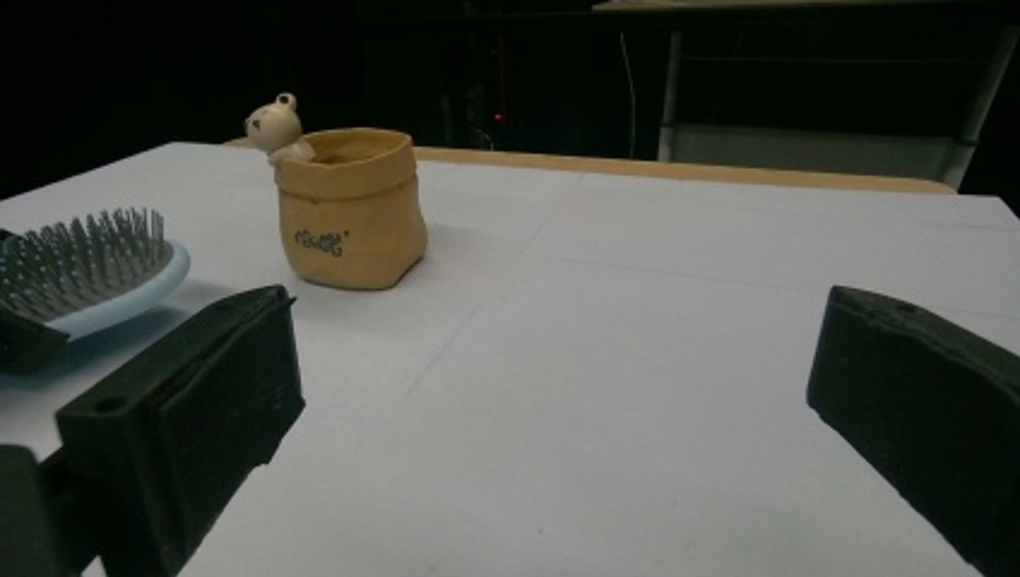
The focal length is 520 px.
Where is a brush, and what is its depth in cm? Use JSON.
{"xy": [90, 270], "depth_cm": 26.8}
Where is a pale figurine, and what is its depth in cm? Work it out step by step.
Position in the image: (275, 123)
Opposite edges: (267, 104), (285, 156)
Size in pixels = sqrt((285 - 267)**2 + (156 - 104)**2) = 55 px
True size ~ 2.7 cm
Depth = focal length * true size / size in pixels = 520 * 2.7 / 55 = 25.5 cm
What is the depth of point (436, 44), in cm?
157.2
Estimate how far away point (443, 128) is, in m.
1.701
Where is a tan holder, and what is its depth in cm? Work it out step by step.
Position in the image: (352, 222)
Opposite edges: (279, 213), (418, 205)
Size in pixels = sqrt((418 - 279)**2 + (213 - 205)**2) = 139 px
True size ~ 7.7 cm
Depth = focal length * true size / size in pixels = 520 * 7.7 / 139 = 28.8 cm
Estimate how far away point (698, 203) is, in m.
0.386
